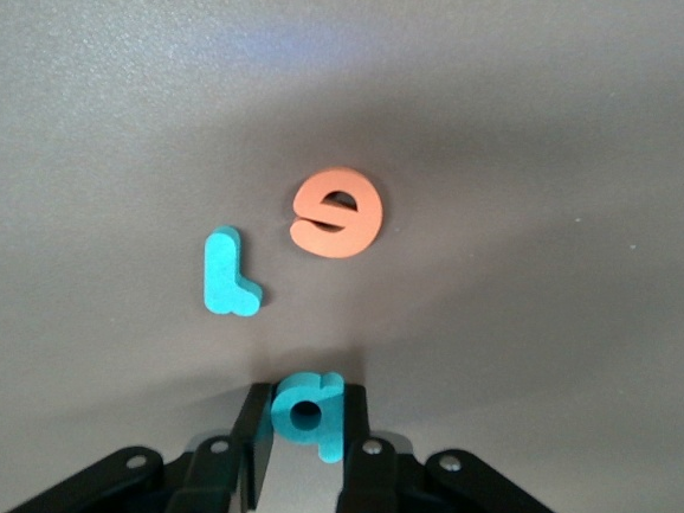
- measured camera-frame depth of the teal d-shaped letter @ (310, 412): 0.160 m.
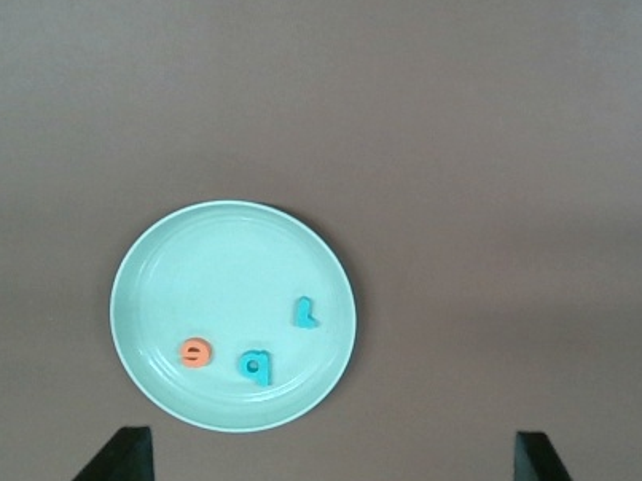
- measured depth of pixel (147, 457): 0.153 m.
